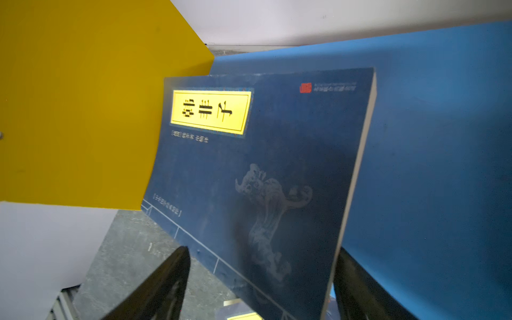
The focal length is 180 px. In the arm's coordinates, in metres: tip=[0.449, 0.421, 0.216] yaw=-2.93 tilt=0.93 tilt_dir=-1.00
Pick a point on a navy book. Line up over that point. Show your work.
Navy book: at (249, 180)
Going straight down, the gripper lands at: (261, 255)
Offset right in the picture ≈ -0.007 m
Offset up in the picture ≈ 0.040 m
Picture right, in the arm's axes = (cos(yaw), sin(yaw)) = (cos(-2.93), sin(-2.93)) = (-0.978, -0.210)
Picture up, in the arm's axes = (-sin(yaw), cos(yaw)) = (0.210, -0.978)
Move = offset right × picture right + offset up × picture up = -0.007 × (-0.978, -0.210) + 0.040 × (0.210, -0.978) = (0.015, -0.038) m
Target = tip + move = (0.449, 0.421) + (0.015, -0.038) = (0.464, 0.383) m
Distance to move = √(0.015² + (-0.038)²) = 0.041 m
Lined up before the move (within 0.02 m)? 0.041 ≥ 0.02, so no
